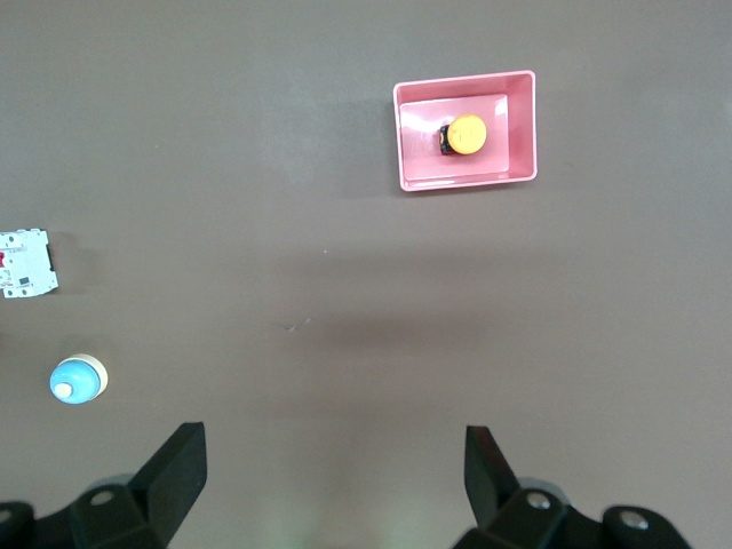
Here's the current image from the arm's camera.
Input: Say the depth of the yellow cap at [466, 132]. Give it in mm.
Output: ~444 mm
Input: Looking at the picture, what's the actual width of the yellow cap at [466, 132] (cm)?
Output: ~3.9 cm
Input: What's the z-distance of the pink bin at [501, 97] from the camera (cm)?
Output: ~51.3 cm
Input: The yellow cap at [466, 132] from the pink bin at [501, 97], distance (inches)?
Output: ~4.3 in
